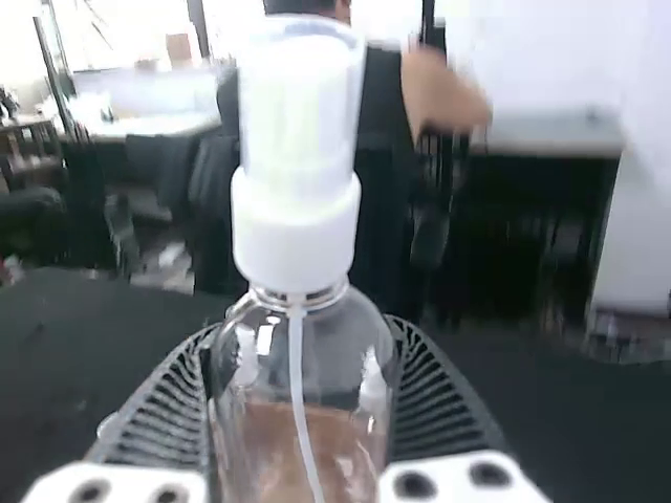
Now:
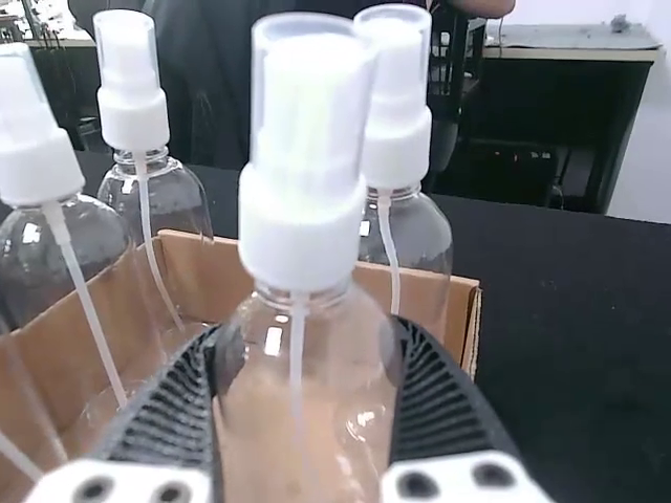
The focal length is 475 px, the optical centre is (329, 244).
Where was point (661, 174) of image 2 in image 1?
[641, 248]
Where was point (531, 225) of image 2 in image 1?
[487, 361]
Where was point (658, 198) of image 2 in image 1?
[641, 270]
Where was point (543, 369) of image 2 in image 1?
hidden
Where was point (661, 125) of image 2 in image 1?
[635, 205]
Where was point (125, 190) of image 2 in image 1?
hidden
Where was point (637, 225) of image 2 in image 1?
[562, 360]
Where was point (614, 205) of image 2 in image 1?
[602, 276]
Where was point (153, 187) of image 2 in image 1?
hidden
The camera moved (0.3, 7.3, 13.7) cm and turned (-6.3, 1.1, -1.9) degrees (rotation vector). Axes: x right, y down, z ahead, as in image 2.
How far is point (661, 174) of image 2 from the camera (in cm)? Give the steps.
Same point in image 1: (641, 248)
Lens distortion: small
With the camera's turn undone = (641, 248) rotated by (6.3, -1.1, 1.9) degrees = (630, 206)
Parallax in y = 206 - 174 = 32 px
Pixels from centre = 206 - 244 = -38 px
Depth = (focal length * move down - pixels from centre * move ahead) / parallax = (475 * 7.3 - (-38) * 13.7) / 32 = (3467.5 - (-520.6)) / 32 = 3988.1 / 32 = 124.6 cm
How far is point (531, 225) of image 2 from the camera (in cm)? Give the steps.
Same point in image 1: (487, 361)
Lens distortion: small
With the camera's turn undone = (487, 361) rotated by (6.3, -1.1, 1.9) degrees = (471, 311)
Parallax in y = 311 - 225 = 86 px
Pixels from centre = 311 - 244 = 67 px
Depth = (focal length * move down - pixels from centre * move ahead) / parallax = (475 * 7.3 - 67 * 13.7) / 86 = (3467.5 - 917.9) / 86 = 2549.6 / 86 = 29.6 cm
